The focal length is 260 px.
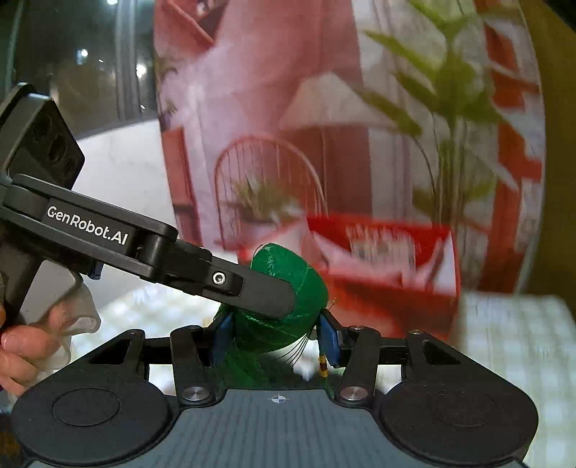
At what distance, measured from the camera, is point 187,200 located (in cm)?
102.0

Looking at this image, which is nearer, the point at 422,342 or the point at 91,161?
the point at 422,342

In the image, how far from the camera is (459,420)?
3.9 centimetres

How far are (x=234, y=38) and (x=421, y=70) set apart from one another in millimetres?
539

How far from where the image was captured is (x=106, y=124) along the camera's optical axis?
3.577 ft

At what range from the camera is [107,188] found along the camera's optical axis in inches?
41.11

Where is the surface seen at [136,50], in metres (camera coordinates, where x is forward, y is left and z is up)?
(1.019, 0.756, 1.083)

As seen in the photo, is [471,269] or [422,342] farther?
[471,269]

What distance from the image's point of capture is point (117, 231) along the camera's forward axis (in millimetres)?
86

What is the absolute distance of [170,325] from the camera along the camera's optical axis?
0.466m

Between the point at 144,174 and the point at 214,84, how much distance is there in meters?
0.607

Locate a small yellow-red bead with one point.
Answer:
(322,363)

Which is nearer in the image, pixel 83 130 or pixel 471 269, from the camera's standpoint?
pixel 471 269

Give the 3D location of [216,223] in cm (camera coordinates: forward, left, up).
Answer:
(94.9, 21.0, 9.6)

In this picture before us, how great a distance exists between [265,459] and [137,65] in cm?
163.0

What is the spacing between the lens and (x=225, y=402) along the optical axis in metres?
0.055

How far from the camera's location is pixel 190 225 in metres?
1.073

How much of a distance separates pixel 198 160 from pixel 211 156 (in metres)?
0.081
